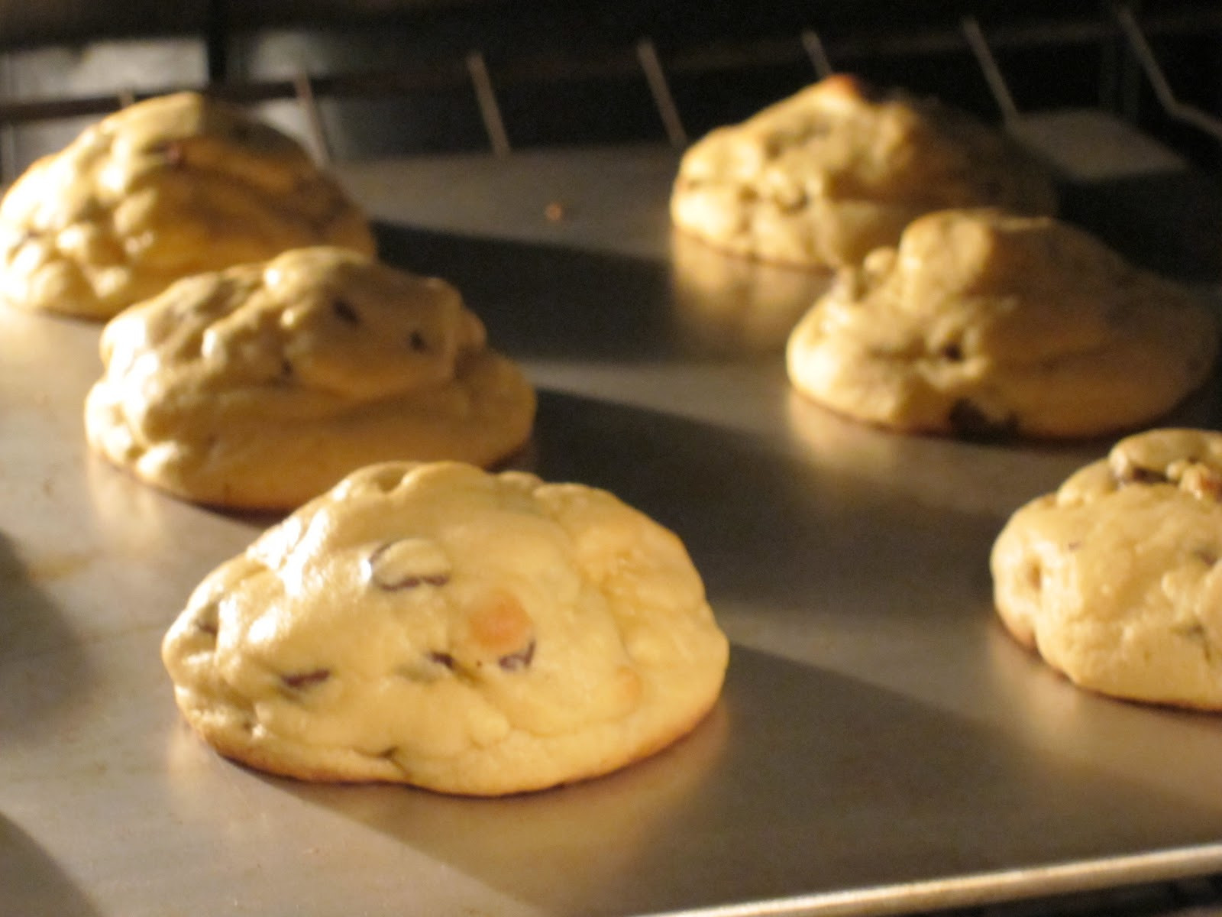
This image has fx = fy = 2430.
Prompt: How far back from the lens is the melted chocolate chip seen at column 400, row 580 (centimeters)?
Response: 31.4 centimeters

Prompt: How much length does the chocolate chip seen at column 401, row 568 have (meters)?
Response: 0.011 meters

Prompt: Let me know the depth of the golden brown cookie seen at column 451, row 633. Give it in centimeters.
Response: 31.3 centimeters

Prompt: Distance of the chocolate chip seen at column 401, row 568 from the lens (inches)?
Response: 12.4 inches

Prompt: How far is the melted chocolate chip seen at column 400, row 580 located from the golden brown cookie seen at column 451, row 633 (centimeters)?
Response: 1.0 centimeters

